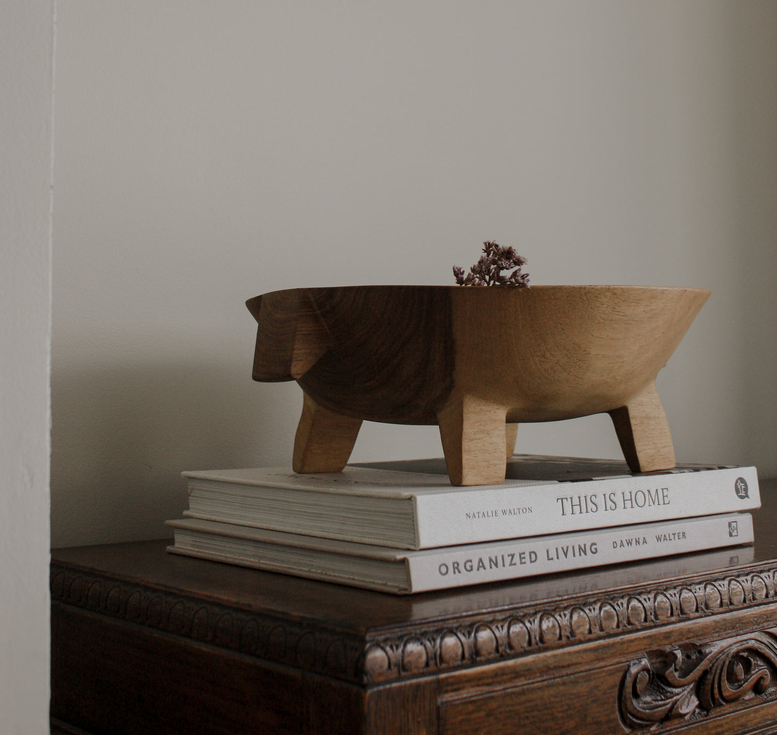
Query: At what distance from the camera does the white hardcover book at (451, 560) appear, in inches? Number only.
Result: 25.6
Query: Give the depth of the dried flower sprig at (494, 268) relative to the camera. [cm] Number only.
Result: 70.6
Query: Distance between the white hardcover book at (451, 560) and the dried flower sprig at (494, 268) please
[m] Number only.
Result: 0.164
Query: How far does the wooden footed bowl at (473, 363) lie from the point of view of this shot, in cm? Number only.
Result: 69.8
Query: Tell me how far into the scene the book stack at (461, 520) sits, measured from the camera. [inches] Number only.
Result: 25.9
